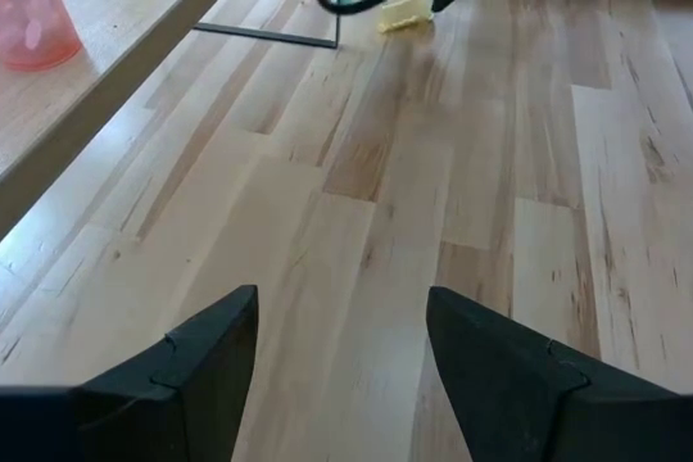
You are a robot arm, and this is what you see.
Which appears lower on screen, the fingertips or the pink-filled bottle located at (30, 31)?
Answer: the fingertips
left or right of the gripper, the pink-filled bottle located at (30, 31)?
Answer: left
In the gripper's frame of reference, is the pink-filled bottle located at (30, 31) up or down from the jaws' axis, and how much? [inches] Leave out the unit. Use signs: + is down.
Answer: -2.7
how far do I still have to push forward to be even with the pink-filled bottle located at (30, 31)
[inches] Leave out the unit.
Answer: 1.0
